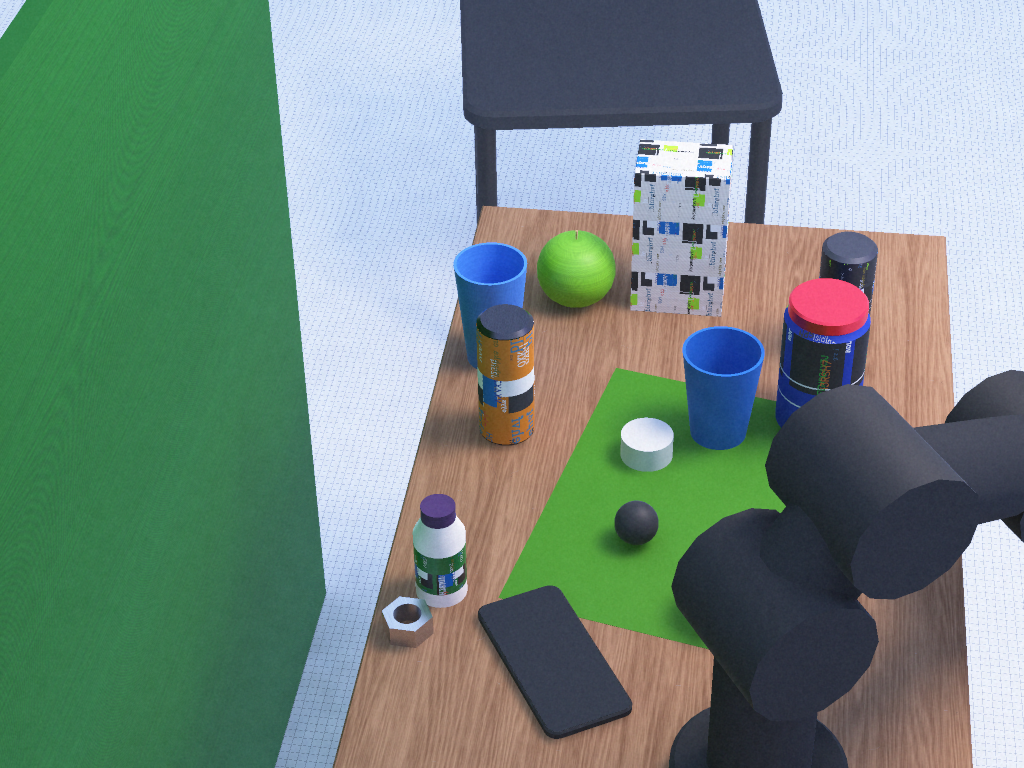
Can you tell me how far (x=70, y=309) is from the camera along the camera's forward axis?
159.1 cm

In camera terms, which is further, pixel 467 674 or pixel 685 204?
pixel 685 204

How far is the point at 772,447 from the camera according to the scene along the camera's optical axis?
1.454 meters

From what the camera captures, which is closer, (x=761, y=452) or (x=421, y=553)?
(x=421, y=553)

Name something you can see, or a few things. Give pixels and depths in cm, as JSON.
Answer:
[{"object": "cup", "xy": [721, 384], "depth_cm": 185.8}, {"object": "box", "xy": [680, 227], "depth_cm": 202.2}]

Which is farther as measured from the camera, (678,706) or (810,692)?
(678,706)

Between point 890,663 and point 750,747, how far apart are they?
24.2 centimetres

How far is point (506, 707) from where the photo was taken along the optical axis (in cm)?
167.0

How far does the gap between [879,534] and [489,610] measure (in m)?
0.465

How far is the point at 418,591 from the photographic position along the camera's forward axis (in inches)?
69.48

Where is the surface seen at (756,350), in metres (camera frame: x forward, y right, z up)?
(1.893, 0.228, 0.031)

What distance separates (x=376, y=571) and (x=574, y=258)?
803mm

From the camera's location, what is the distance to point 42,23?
4.863 ft

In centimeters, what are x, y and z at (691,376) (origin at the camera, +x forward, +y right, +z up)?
(187.3, 16.6, 0.7)

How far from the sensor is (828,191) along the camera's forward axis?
3.421 meters

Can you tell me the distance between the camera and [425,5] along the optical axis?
394.9 cm

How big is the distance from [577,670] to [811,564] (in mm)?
331

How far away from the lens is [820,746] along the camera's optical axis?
1588 mm
